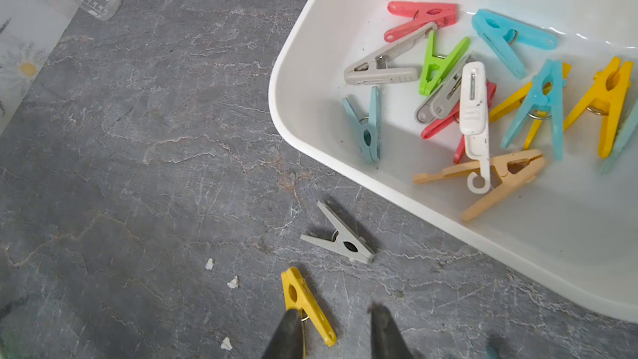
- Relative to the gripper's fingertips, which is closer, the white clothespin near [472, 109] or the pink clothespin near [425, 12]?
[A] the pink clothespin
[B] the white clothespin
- [B] the white clothespin
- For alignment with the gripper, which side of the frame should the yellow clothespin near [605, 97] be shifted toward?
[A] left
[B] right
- [A] left
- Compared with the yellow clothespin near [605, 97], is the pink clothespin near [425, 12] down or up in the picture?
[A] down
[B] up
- [B] up
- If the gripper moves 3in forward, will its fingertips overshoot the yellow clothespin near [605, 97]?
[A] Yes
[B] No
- [B] No
